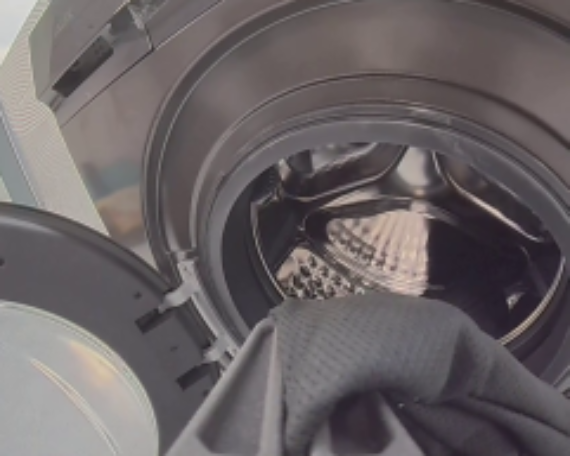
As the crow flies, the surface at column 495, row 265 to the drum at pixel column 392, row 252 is 168 mm.
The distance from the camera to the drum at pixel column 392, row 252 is 590 mm.
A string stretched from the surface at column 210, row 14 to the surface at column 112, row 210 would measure 258 mm.
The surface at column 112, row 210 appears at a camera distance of 371 mm.
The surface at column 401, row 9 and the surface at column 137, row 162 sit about 260 mm from each other.
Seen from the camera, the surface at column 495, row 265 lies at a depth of 516 mm.
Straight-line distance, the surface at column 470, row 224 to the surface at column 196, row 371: 419 mm.
